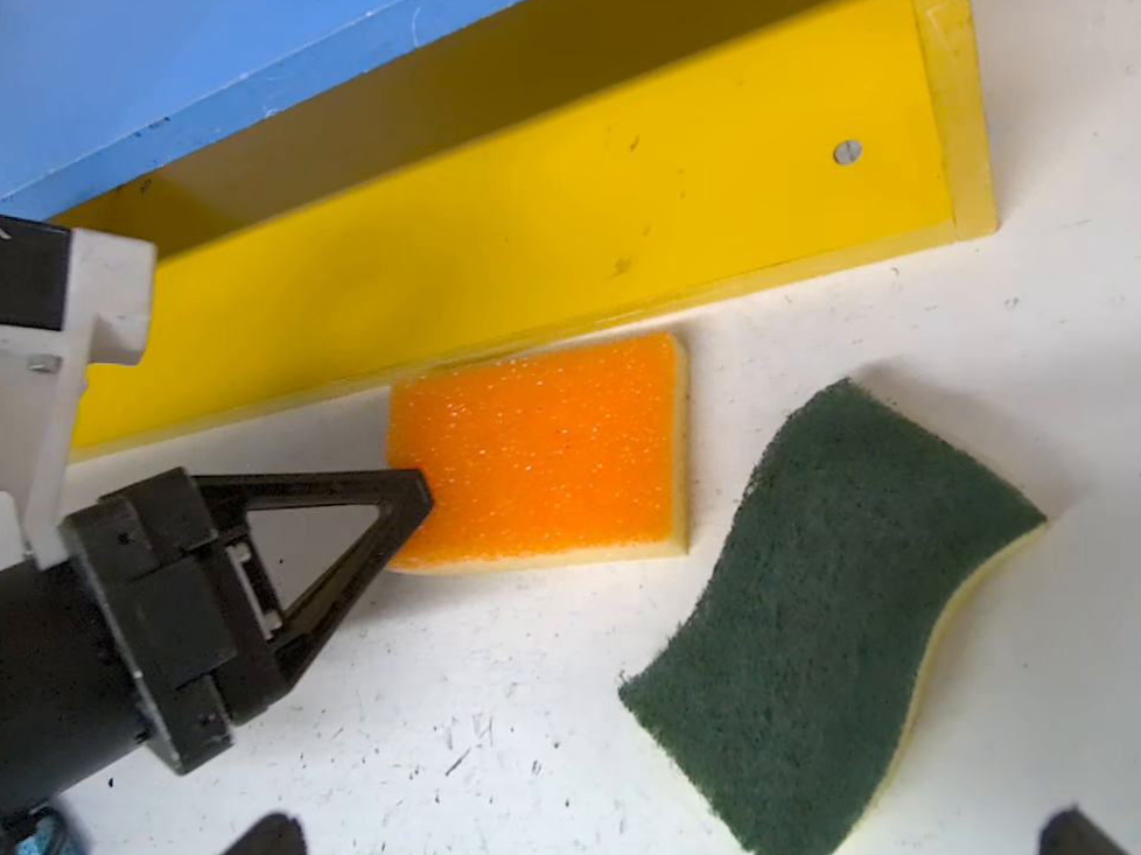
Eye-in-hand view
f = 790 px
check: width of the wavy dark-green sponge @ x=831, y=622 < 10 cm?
Yes.
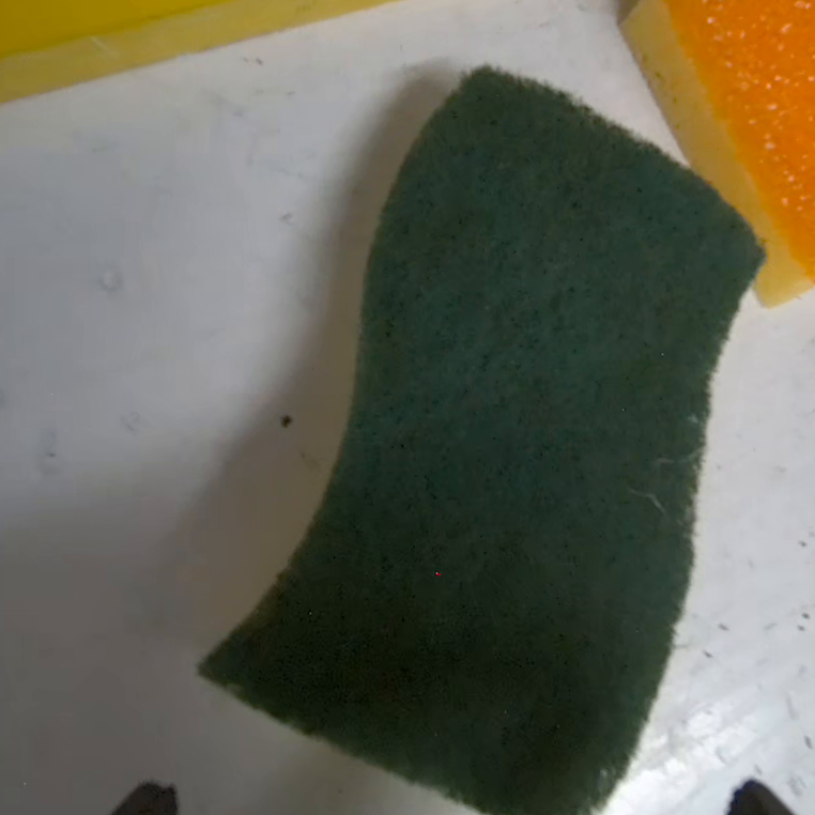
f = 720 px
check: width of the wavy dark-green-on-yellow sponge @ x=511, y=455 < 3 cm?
No.
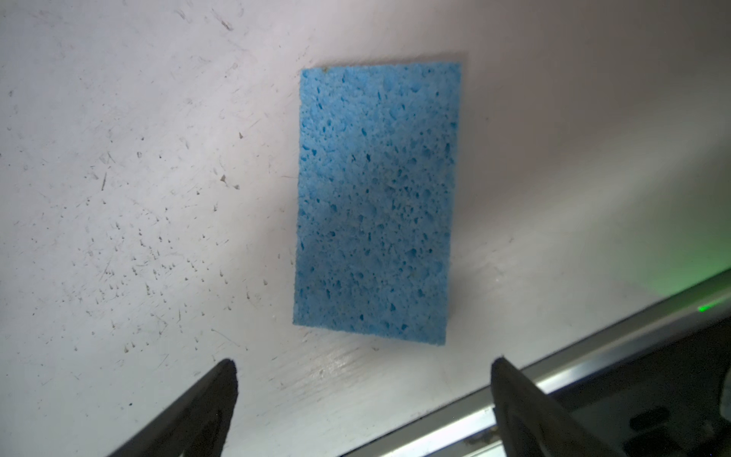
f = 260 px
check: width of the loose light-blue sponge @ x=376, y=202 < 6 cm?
No.
